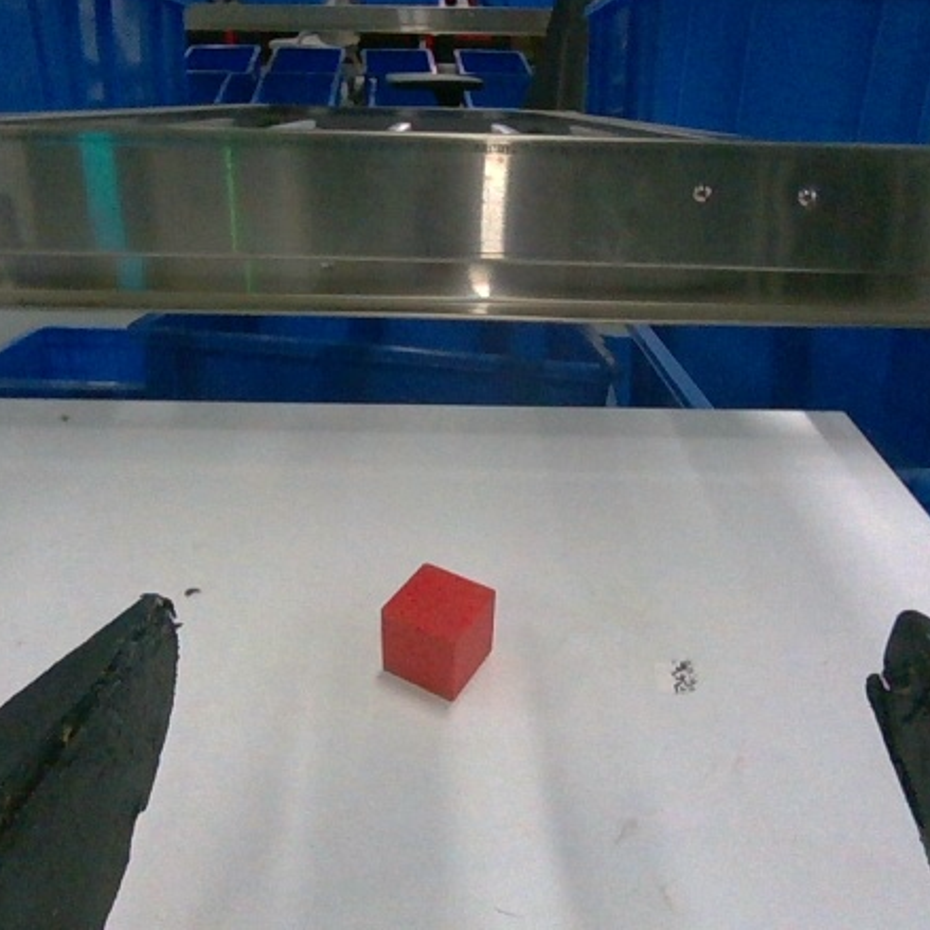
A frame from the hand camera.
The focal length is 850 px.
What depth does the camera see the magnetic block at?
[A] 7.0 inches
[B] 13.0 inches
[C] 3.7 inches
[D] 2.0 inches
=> [B]
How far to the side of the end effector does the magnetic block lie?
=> 0.7 inches left
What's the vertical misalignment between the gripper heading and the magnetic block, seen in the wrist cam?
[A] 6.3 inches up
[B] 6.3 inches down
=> [B]
